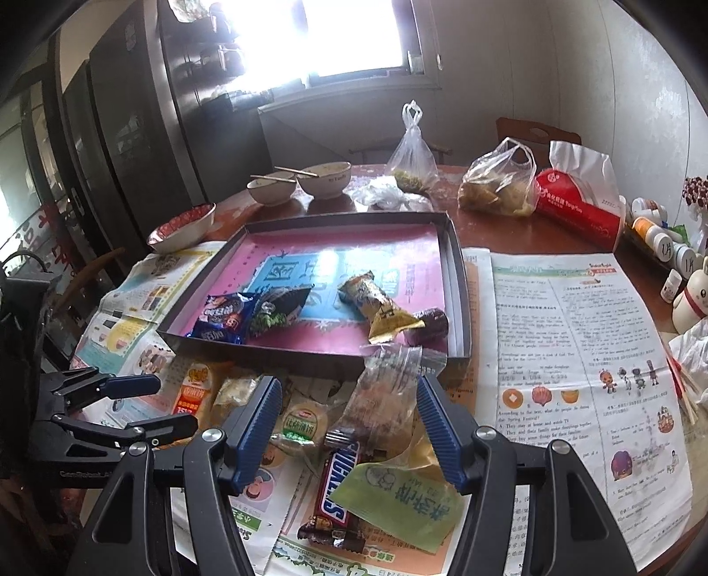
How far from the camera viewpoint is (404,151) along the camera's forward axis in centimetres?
46.8

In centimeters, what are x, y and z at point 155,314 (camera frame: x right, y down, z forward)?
(-28.9, 0.6, 32.7)

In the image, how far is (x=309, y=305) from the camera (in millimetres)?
275

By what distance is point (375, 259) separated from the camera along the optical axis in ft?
1.034

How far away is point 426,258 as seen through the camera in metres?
0.297

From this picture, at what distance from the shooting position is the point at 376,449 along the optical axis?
0.160 metres

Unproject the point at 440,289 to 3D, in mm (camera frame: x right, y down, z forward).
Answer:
(89, -21, 261)

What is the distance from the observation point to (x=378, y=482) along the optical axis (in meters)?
0.137

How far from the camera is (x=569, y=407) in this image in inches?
6.18

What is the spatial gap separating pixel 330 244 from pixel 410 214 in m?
0.113

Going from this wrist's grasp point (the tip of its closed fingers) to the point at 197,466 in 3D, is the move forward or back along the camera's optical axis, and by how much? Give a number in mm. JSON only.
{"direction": "back", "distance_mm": 69}

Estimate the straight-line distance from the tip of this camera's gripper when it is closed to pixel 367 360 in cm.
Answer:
3.9

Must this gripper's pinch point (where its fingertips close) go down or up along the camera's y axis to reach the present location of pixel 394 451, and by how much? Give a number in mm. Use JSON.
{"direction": "down", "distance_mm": 54}

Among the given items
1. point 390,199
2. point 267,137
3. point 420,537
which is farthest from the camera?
point 267,137

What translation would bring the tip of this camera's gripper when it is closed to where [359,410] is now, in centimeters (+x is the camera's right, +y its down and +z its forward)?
(0.4, 2.3, 2.5)

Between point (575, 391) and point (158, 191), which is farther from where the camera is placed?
point (158, 191)

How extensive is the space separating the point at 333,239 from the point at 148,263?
1.421 ft

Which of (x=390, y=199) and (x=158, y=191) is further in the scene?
(x=158, y=191)

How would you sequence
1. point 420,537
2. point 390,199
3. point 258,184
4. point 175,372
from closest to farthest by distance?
point 420,537
point 175,372
point 390,199
point 258,184

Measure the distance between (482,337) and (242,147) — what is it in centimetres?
128.6

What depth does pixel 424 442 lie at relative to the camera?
145mm

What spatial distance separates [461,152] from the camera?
1.064m

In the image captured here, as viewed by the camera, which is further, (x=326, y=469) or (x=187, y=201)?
(x=187, y=201)

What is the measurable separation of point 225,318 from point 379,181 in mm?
320

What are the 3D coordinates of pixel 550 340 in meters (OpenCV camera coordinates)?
(0.190, 0.028, 0.207)

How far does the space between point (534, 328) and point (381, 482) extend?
20.0 cm

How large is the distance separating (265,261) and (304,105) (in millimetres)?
1197
